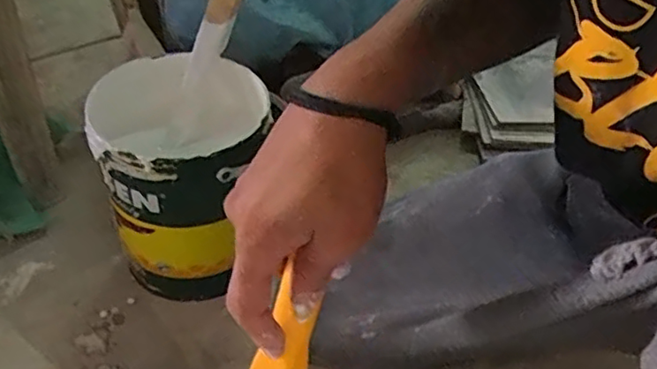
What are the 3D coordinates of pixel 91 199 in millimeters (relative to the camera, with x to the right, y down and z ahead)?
(-312, 20, 791)

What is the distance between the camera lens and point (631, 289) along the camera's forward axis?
0.235 m

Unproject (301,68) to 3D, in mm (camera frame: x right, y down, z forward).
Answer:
(-40, -172, 892)

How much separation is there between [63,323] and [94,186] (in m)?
0.236

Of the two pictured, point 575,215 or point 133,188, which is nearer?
point 575,215

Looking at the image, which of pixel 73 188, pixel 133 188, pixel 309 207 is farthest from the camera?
pixel 73 188

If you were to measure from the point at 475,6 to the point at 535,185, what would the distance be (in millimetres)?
197

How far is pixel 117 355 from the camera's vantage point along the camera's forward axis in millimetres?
597

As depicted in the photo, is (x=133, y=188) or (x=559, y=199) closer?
(x=559, y=199)

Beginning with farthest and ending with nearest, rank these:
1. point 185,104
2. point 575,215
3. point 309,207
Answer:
point 185,104 > point 575,215 > point 309,207

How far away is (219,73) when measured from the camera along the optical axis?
62.9 centimetres

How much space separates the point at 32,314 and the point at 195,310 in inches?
6.66

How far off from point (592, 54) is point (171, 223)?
40.8 centimetres

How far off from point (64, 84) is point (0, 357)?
1.854 ft

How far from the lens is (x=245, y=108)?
62.9cm

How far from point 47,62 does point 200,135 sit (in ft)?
2.098

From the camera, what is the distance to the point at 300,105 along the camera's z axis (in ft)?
0.961

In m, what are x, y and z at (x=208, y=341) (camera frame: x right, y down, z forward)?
(-0.123, 0.161, 0.616)

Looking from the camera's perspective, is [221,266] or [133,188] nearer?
[133,188]

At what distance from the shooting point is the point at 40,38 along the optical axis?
3.881 feet

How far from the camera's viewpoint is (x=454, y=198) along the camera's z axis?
0.499m

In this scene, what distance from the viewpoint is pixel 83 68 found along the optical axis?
1.094 meters

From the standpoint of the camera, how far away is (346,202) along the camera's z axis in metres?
0.282
